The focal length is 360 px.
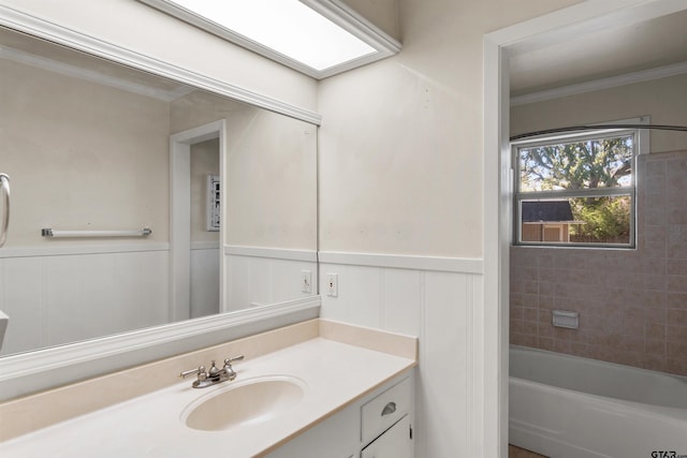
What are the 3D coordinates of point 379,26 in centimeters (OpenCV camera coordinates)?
(15, -83, 148)

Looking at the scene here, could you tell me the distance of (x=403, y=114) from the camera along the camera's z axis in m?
1.56

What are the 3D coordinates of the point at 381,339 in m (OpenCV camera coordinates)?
(0.17, 0.49, 1.60)

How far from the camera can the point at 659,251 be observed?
238 cm

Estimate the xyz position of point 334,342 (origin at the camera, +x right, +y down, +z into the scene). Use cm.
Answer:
(-4, 55, 174)

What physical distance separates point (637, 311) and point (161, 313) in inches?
114

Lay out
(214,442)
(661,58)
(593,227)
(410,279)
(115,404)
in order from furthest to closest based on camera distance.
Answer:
(593,227)
(661,58)
(410,279)
(115,404)
(214,442)

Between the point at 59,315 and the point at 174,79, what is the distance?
0.86 m

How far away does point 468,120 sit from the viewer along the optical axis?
1386 mm

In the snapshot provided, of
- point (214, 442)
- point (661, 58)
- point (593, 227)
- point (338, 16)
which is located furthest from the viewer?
point (593, 227)

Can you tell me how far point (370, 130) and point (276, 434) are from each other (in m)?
1.26

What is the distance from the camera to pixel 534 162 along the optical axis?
3023 mm

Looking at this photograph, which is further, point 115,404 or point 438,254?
point 438,254

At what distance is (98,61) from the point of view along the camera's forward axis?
1127mm

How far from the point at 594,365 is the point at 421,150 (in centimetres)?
226

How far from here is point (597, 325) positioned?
102 inches

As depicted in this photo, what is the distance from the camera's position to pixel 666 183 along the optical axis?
236cm

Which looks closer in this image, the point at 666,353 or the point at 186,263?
the point at 186,263

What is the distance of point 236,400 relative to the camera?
49.8 inches

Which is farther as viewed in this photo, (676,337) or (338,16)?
(676,337)

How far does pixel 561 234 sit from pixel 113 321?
3.02 meters

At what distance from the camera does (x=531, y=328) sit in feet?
9.57

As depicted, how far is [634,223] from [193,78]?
2892 mm
